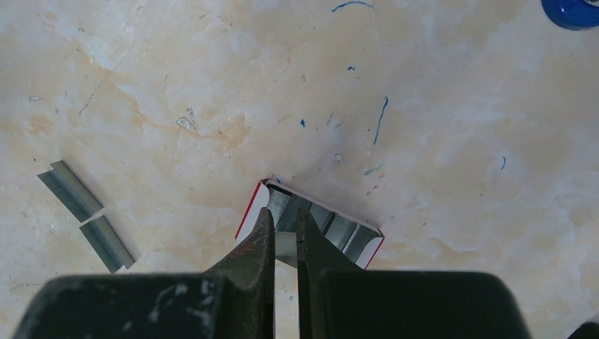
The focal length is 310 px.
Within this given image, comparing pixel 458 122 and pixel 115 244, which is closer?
pixel 458 122

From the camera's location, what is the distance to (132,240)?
0.189m

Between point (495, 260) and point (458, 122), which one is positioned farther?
point (495, 260)

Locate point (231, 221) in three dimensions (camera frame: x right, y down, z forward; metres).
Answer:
(-0.040, 0.029, 0.178)

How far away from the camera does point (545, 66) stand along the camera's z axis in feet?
0.456

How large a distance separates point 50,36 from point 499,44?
0.725 feet

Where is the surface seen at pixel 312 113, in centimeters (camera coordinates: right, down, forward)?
(0.6, -3.0, 15.5)

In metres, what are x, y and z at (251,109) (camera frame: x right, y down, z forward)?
(-0.025, -0.032, 0.158)

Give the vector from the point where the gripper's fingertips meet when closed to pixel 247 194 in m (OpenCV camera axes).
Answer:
(-0.025, -0.008, 0.023)

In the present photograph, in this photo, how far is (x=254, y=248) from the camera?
0.092m

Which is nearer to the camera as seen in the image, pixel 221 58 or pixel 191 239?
pixel 221 58

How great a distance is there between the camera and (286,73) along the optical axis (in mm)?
151

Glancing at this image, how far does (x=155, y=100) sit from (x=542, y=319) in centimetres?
25.4

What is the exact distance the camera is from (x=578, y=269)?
0.548ft

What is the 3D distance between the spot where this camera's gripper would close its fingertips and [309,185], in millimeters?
24

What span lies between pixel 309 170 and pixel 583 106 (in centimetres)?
13.4

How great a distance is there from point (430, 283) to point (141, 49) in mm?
170

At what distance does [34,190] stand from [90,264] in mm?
57

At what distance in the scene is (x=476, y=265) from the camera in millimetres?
172

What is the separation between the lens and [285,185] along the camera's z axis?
168 millimetres

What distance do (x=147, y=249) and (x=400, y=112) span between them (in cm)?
17.0

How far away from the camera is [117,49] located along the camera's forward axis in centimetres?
15.5

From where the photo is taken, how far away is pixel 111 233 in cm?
18.7

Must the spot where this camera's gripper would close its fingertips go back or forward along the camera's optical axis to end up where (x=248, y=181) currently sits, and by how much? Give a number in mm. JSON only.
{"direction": "forward", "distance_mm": 21}

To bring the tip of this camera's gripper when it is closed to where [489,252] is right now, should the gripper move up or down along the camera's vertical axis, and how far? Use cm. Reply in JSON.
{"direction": "down", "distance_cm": 2.5}
